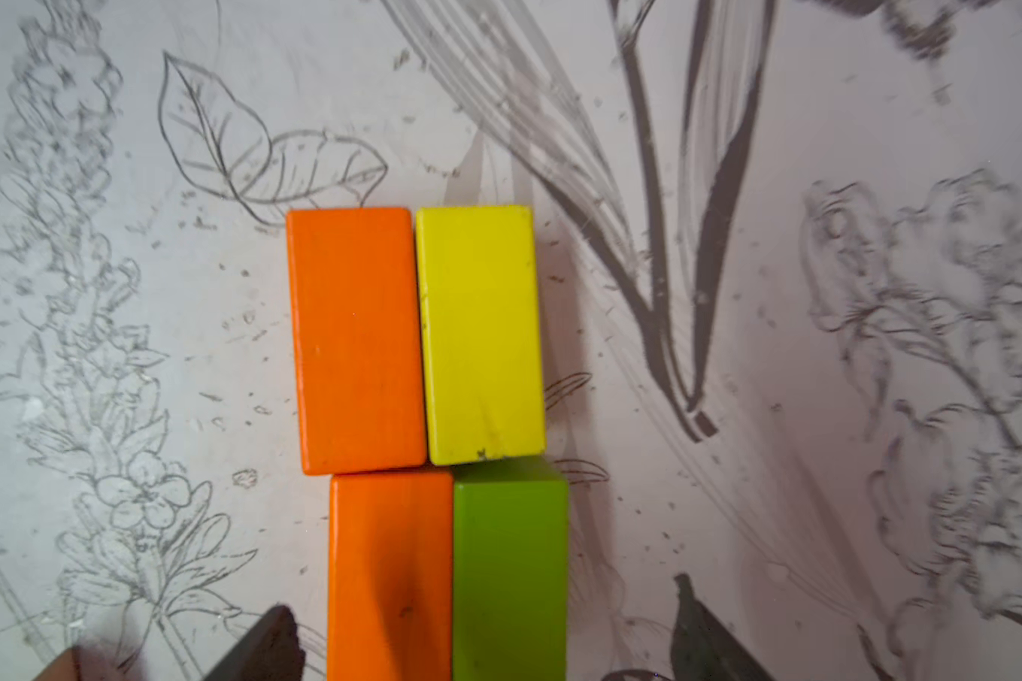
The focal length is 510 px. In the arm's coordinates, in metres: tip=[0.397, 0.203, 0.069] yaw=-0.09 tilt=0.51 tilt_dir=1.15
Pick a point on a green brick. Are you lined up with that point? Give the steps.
Green brick: pixel (509, 496)
Spot straight below the gripper: (465, 565)
Error right in the picture ≈ 0.011 m
Error up in the picture ≈ 0.016 m
Picture right, in the arm's axes = (cos(yaw), sin(yaw)) = (cos(-0.09), sin(-0.09)) = (0.996, -0.090)
Picture up, in the arm's axes = (-sin(yaw), cos(yaw)) = (0.090, 0.996)
Move = error right * picture right + error up * picture up = 0.011 * (0.996, -0.090) + 0.016 * (0.090, 0.996) = (0.012, 0.015) m
Goal = tip + move = (0.397, 0.203) + (0.012, 0.015) = (0.409, 0.218) m
Distance to move = sqrt(0.012^2 + 0.015^2) = 0.019 m
Lined up (within 0.02 m)? 0.019 < 0.02, so yes
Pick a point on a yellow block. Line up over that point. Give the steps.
Yellow block: pixel (474, 243)
Spot straight below the gripper: (465, 565)
Error right in the picture ≈ 0.001 m
Error up in the picture ≈ 0.075 m
Picture right, in the arm's axes = (cos(yaw), sin(yaw)) = (cos(-0.09), sin(-0.09)) = (0.996, -0.090)
Picture up, in the arm's axes = (-sin(yaw), cos(yaw)) = (0.090, 0.996)
Move = error right * picture right + error up * picture up = 0.001 * (0.996, -0.090) + 0.075 * (0.090, 0.996) = (0.008, 0.075) m
Goal = tip + move = (0.397, 0.203) + (0.008, 0.075) = (0.405, 0.278) m
Distance to move = sqrt(0.008^2 + 0.075^2) = 0.075 m
Lined up before moving (within 0.02 m)? 0.075 >= 0.02, so no
